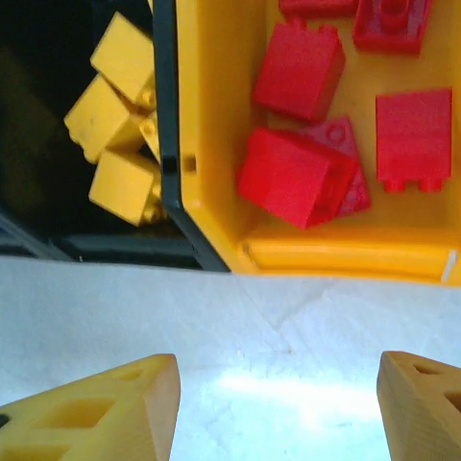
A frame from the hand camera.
To be horizontally centred in the photo, the red lego at (x=413, y=120) would need to move left.
Horizontal move in the image needed to bring the red lego at (x=413, y=120) to the yellow lego at (x=99, y=122): left.
